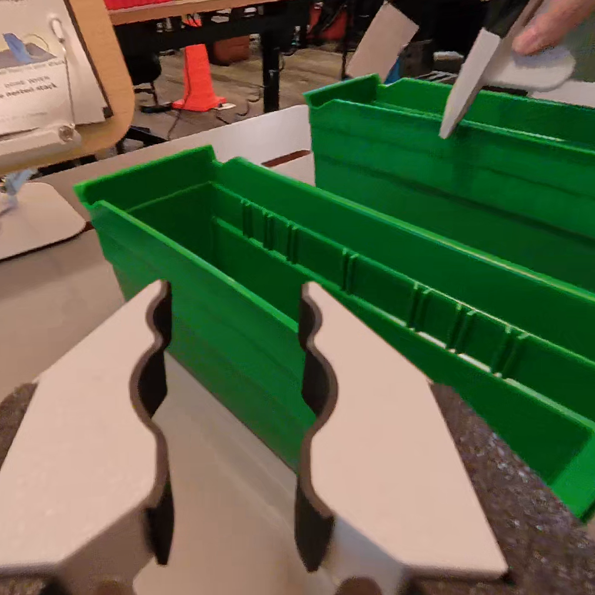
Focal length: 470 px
Input: Determine the distance from the spot at pixel x=308, y=592 to the spot at pixel x=502, y=266. Report lengths in m. Leave out the unit.
Output: 0.160
Input: For the spot at pixel x=308, y=592 and the spot at pixel x=356, y=57, whose distance to the camera is larger?
Output: spot at pixel x=356, y=57
Input: How far does the spot at pixel x=431, y=373 lie from the point of view of this shot? Report lengths in m. Leave out the unit.
Output: 0.250
Input: How far away does the spot at pixel x=38, y=29 sit from the point where this was shot? Report lengths in m. Leave out the unit.
Output: 0.364
Input: What is the true 3D distance from the spot at pixel x=431, y=373 to the spot at pixel x=326, y=0? Report lengths in m. Leave out the unit.
Output: 5.812
Input: How far off is the spot at pixel x=502, y=266 from whoever took this picture? Report lengths in m. Leave out the unit.
Output: 0.214
